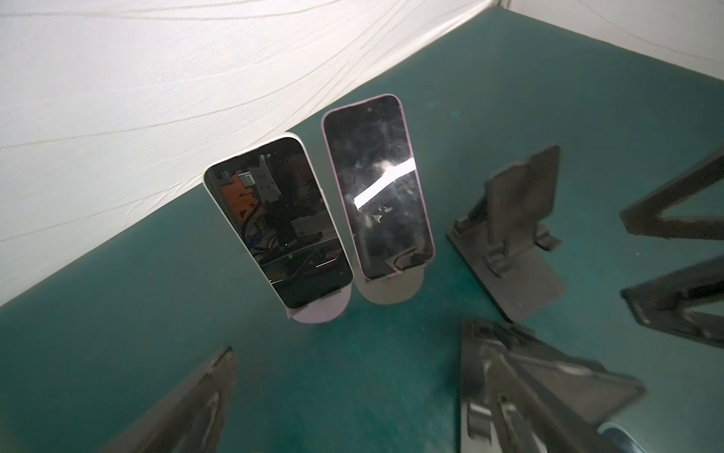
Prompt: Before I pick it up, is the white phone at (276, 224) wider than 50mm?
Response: yes

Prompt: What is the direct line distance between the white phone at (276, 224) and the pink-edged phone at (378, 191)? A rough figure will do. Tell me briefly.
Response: distance from the white phone at (276, 224) to the pink-edged phone at (378, 191) is roughly 90mm

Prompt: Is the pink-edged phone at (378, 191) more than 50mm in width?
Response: yes

